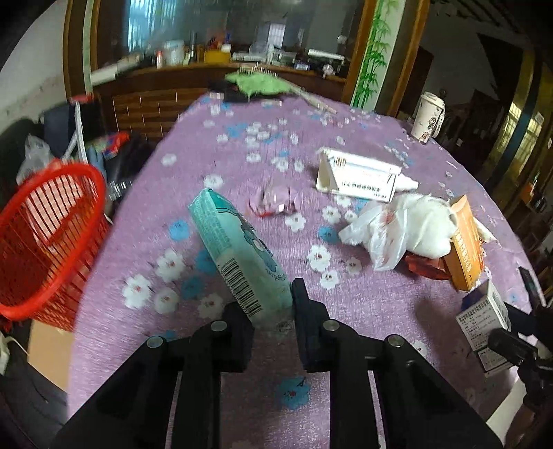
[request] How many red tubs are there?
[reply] There is one red tub.
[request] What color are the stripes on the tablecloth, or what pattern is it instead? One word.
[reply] Floral
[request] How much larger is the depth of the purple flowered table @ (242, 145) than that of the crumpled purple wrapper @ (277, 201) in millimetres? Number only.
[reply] 112
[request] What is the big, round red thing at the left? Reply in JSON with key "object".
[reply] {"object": "plastic tub"}
